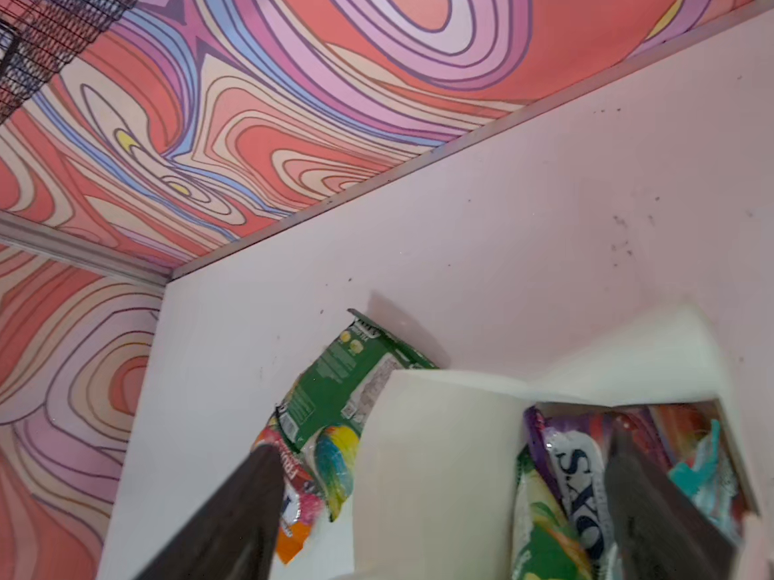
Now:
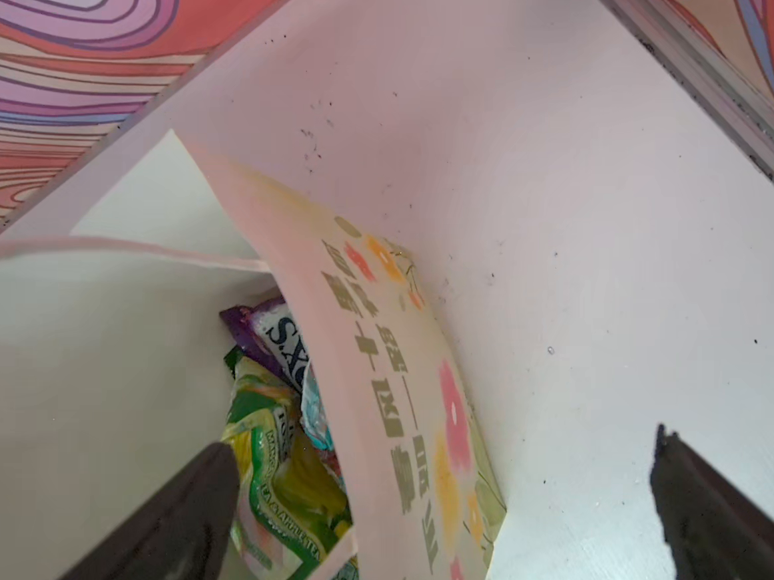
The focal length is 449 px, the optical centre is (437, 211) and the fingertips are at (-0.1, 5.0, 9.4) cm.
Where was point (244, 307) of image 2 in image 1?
[540, 413]
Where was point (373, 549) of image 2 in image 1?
out of view
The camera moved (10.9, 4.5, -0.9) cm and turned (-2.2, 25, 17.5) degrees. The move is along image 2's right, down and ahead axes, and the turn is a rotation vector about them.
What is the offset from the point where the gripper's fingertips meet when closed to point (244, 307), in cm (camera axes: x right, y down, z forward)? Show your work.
Match in image 1: (540, 413)
Lens distortion: small
Corrected for the turn = (540, 413) rotated by (2.2, -25, -17.5) degrees = (395, 378)
Parallax in x = 395 - 244 = 151 px
Pixels from centre = 395 - 437 = -42 px
Depth = (focal length * move right - pixels from centre * move ahead) / parallax = (449 * 10.9 - (-42) * (-0.9)) / 151 = (4894.1 - 37.8) / 151 = 4856.3 / 151 = 32.2 cm
Right of the camera ≈ -13.7 cm
Down from the camera ≈ 6.4 cm
Offset = (right, down, depth) - fingertips = (-13.7, 6.4, 32.2) - (-0.1, 5.0, 9.4) = (-13.6, 1.4, 22.8) cm
If I closed now, would that point be between the fingertips? no
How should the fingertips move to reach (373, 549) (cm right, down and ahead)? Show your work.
Match in image 1: out of view, so can't triangulate
Depth ≈ 12.1 cm
Right of the camera ≈ -1.7 cm
Down from the camera ≈ 8.6 cm
Offset = (right, down, depth) - fingertips = (-1.7, 8.6, 12.1) - (-0.1, 5.0, 9.4) = (-1.6, 3.6, 2.7) cm
If I closed now, would that point be between the fingertips? no
